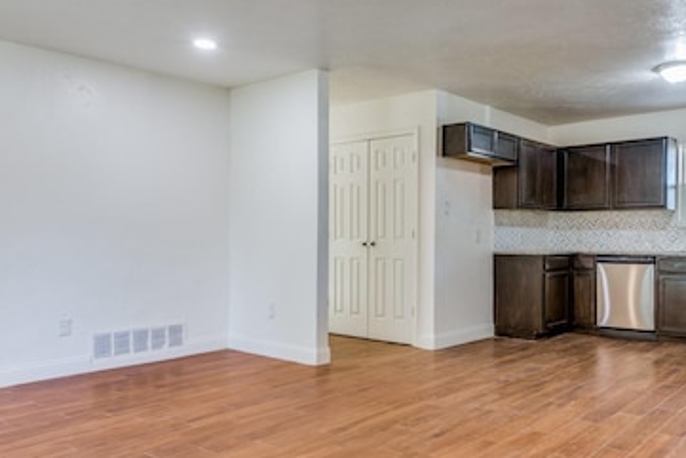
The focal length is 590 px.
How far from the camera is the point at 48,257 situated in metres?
4.66

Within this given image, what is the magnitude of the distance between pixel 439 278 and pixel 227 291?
6.52ft

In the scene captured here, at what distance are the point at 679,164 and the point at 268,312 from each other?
4457 millimetres

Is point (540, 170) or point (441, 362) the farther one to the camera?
point (540, 170)

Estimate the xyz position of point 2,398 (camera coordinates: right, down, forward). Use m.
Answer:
(-2.12, 1.08, 4.09)

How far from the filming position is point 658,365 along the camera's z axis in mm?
4349

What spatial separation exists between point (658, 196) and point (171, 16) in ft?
15.5

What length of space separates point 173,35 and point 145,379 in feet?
7.97

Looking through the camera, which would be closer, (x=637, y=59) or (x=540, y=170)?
(x=637, y=59)

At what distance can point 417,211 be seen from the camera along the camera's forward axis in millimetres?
5520

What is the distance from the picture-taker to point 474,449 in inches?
107

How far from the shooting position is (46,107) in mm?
4687

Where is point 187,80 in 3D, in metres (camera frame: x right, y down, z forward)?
(-1.32, -1.29, 5.44)

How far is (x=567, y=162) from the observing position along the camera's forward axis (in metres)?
6.40

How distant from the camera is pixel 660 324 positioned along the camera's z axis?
5.39 metres

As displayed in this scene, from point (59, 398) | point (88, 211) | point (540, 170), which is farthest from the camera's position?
point (540, 170)

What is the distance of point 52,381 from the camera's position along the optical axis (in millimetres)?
4531

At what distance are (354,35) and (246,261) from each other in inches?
95.4

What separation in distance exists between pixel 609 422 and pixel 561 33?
247 centimetres

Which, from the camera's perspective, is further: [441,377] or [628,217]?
[628,217]

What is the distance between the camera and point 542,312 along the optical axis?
18.4 ft

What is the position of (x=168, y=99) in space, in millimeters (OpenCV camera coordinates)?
(-1450, -1099, 5344)

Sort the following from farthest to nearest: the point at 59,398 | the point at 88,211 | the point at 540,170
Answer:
the point at 540,170
the point at 88,211
the point at 59,398
